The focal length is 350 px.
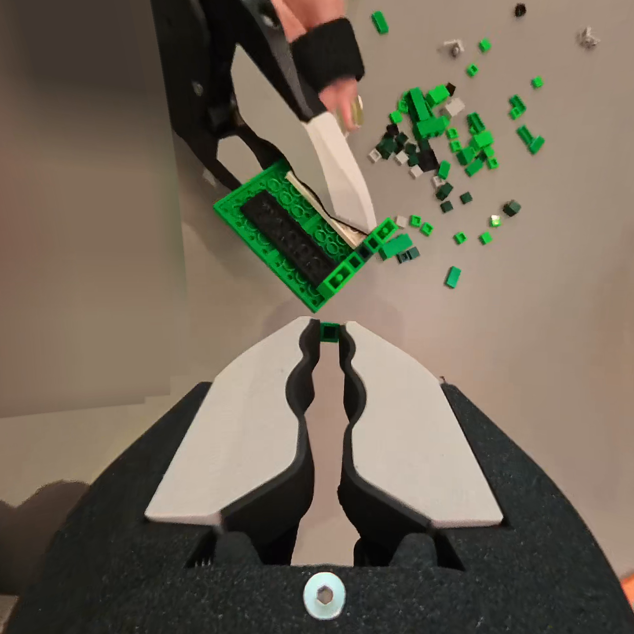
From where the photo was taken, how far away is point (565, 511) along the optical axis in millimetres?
60

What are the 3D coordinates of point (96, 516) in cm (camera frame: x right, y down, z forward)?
(-3.9, 3.5, 6.1)

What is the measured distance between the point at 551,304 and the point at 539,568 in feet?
0.983

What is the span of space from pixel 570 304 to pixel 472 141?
0.161m

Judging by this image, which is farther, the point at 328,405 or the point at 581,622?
the point at 328,405

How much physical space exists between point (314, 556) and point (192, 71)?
0.928 ft

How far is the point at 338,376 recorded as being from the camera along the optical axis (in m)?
0.251

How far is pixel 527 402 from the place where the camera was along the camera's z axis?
0.277 meters

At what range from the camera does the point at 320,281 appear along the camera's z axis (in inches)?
6.64

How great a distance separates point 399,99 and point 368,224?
7.08 inches

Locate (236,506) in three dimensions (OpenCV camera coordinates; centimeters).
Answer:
(-1.4, 3.5, 6.2)

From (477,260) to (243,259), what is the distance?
18.6 centimetres

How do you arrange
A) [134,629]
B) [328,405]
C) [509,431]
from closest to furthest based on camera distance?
1. [134,629]
2. [328,405]
3. [509,431]

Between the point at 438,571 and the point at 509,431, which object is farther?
the point at 509,431

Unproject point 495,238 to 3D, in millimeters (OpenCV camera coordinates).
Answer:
(149, -64, 296)

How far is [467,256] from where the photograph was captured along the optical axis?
0.945 ft

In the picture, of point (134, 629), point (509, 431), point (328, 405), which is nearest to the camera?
point (134, 629)

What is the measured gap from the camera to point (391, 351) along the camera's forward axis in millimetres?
107

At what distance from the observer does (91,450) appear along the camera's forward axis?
0.699 ft

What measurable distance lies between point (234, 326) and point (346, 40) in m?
0.163

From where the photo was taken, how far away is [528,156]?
0.316 metres

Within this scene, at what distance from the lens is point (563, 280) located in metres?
0.303
